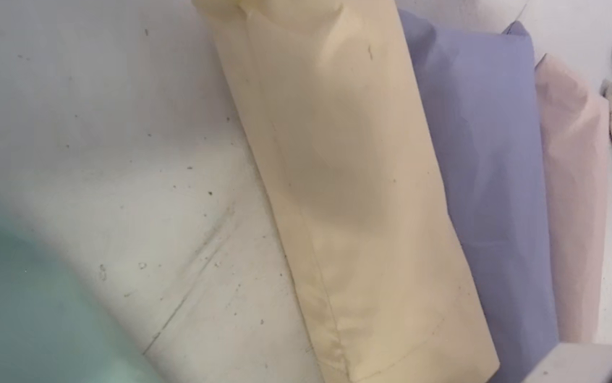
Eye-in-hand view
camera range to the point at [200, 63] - 18 centimeters
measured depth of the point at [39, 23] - 15 centimeters
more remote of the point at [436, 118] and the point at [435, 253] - The point at [436, 118]
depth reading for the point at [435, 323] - 17 centimeters
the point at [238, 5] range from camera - 15 centimeters
